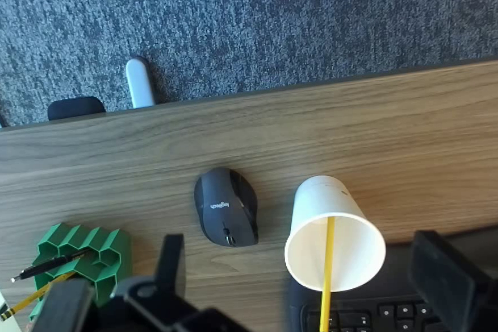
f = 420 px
[request] A vertical partition drawn in the image halfway between the dark computer mouse and the white paper cup splits the picture in two. Which part holds the white paper cup: right or left?
[reply] Right
[request] Which image direction, left or right, takes a centred tool toward the white paper cup?
[reply] Right
